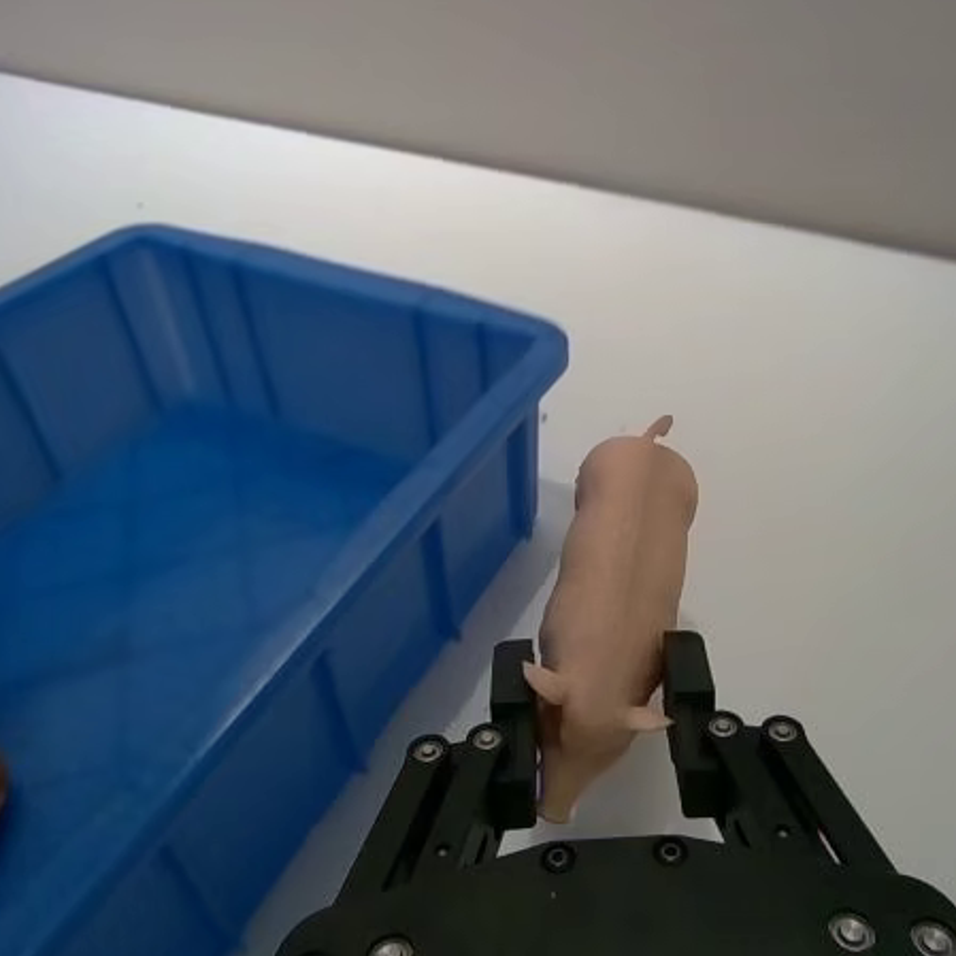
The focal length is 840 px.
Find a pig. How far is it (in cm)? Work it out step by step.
Position in the image: (618, 575)
Edge pixels: (576, 807), (639, 436)
Apparent size = √((639 − 576)² + (807 − 436)²) = 376 px
True size ≈ 8.1 cm
Distance from the camera = focal length × true size / apparent size = 840 × 8.1 / 376 = 18.1 cm
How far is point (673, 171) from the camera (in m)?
0.497
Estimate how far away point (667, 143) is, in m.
0.489
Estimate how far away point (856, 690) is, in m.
0.247
